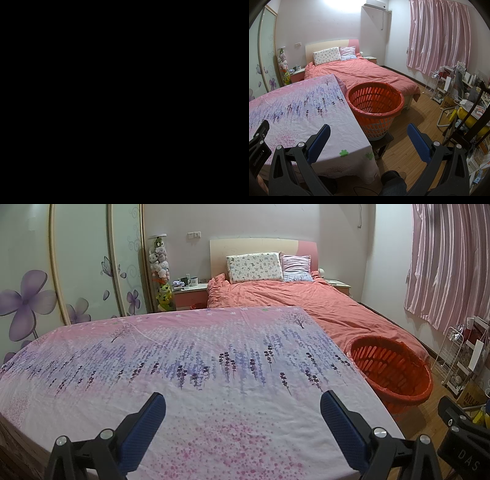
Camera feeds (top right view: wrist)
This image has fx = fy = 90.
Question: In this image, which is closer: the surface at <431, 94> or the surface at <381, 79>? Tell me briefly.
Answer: Going with the surface at <381, 79>.

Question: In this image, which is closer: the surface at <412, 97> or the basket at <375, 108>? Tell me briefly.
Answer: Going with the basket at <375, 108>.

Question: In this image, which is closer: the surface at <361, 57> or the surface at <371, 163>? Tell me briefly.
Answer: Going with the surface at <371, 163>.

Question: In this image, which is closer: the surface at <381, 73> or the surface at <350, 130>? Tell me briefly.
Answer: Going with the surface at <350, 130>.

